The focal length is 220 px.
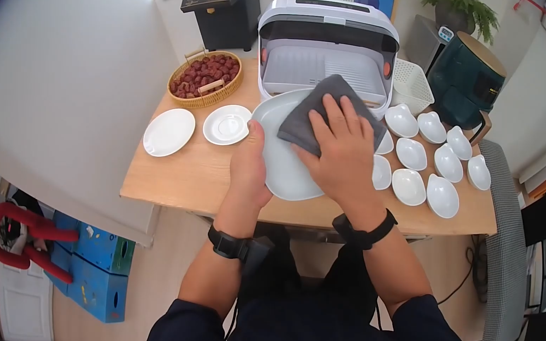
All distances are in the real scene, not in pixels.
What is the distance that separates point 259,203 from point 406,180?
0.371 m

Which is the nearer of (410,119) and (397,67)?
(410,119)

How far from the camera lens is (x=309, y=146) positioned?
12.42 inches

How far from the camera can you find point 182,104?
0.630 meters

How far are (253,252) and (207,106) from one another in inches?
19.72

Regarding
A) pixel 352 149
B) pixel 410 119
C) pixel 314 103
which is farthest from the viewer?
pixel 410 119

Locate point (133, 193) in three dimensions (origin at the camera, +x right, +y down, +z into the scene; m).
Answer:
(-0.398, 0.059, 0.521)

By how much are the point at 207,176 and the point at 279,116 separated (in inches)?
10.84

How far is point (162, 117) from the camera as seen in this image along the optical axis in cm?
60.2

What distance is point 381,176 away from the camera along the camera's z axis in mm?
485

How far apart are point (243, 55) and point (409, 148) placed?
822 millimetres

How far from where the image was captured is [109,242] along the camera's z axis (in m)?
0.985

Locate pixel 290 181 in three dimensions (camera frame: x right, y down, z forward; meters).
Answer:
(0.028, 0.018, 0.345)

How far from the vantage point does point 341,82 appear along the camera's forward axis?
325mm

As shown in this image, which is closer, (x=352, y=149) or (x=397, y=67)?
(x=352, y=149)

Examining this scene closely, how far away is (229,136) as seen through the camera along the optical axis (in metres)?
0.559

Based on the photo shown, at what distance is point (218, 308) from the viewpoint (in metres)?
0.301

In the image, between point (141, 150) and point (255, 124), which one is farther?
point (141, 150)

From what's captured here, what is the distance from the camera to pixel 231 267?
31.6cm

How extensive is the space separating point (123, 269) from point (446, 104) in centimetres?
181.0

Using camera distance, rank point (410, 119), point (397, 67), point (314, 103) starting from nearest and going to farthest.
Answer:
1. point (314, 103)
2. point (410, 119)
3. point (397, 67)

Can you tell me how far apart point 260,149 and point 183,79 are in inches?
22.57

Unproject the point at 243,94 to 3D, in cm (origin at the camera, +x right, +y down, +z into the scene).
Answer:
(-10.5, -26.8, 72.6)
